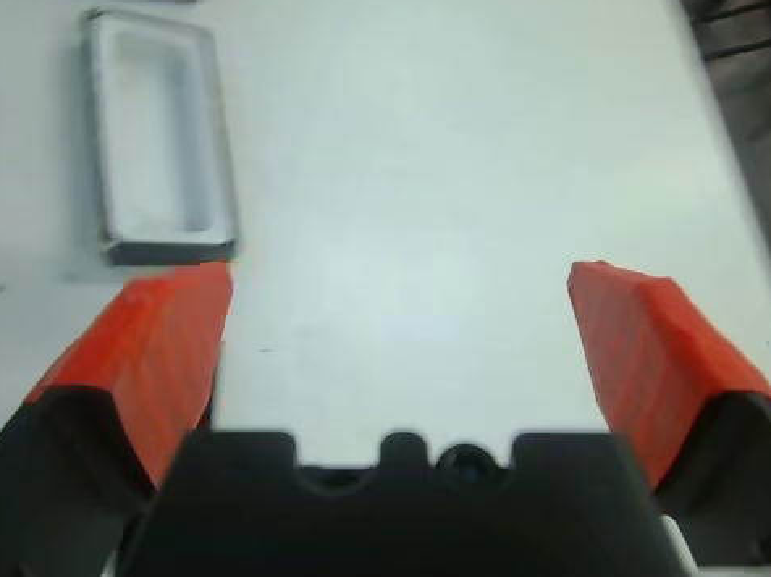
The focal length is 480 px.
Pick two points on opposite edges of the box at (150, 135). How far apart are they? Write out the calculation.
Physical size ≈ 5.1 cm
Edges: (93, 141), (225, 128)
Size in pixels = sqrt((225 - 93)^2 + (141 - 128)^2) = 133 px
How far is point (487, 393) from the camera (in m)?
0.279
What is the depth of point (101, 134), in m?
0.184
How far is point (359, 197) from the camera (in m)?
0.267
